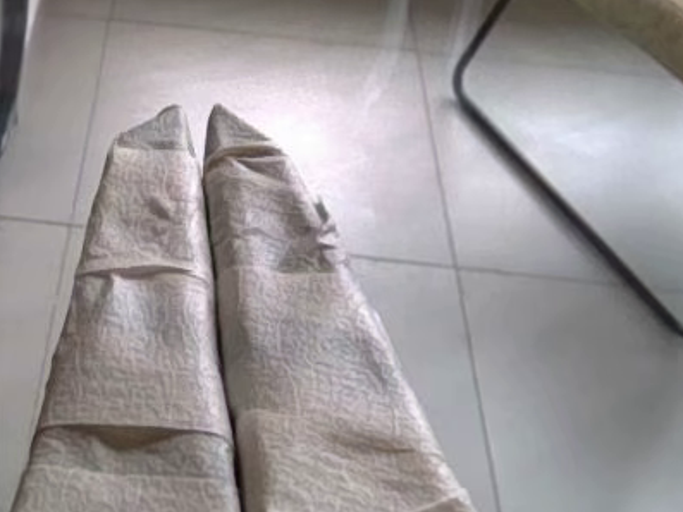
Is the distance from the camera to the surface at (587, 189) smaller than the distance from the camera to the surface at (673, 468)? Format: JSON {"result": false}
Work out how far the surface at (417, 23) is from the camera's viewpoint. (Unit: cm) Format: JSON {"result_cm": 211}
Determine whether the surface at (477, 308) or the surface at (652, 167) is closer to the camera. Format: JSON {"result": "surface at (477, 308)"}
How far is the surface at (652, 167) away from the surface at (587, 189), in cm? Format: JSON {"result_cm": 13}
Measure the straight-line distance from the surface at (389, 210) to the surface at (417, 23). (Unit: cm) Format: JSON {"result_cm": 48}
